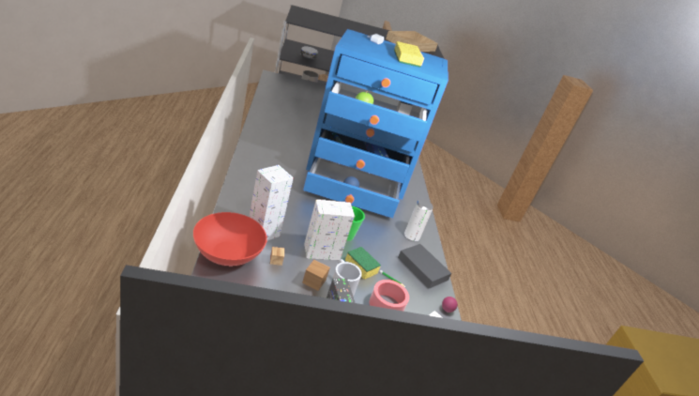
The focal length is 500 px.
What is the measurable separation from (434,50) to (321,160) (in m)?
1.127

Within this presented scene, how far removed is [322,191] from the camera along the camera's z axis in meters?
1.641

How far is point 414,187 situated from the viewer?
74.27 inches

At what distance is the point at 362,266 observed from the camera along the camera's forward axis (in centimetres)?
139.6

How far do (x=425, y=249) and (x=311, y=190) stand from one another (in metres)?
0.416

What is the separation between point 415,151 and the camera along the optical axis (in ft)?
5.534

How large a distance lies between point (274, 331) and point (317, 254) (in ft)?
2.372

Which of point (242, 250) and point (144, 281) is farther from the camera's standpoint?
point (242, 250)

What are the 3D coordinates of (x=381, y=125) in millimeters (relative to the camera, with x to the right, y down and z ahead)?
(99, -224, 1541)

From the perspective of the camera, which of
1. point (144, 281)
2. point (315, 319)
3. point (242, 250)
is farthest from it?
point (242, 250)

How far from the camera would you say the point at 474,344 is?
2.350 feet

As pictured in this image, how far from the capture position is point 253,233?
139.3 cm

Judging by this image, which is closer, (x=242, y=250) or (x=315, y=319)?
(x=315, y=319)

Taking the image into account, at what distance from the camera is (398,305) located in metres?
1.287

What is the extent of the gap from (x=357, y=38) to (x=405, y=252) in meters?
0.725

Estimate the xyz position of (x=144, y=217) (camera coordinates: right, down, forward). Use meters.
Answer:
(-0.979, 0.091, 2.397)

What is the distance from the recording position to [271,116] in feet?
6.750

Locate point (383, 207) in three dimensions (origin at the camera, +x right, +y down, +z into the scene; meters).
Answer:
(0.110, 0.032, 1.635)

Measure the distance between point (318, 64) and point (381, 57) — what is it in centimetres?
103.1

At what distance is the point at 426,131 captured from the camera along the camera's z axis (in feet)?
5.385

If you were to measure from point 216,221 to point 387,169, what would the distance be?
0.585 m

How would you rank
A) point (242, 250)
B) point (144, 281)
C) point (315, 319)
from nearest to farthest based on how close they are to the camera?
point (144, 281) → point (315, 319) → point (242, 250)
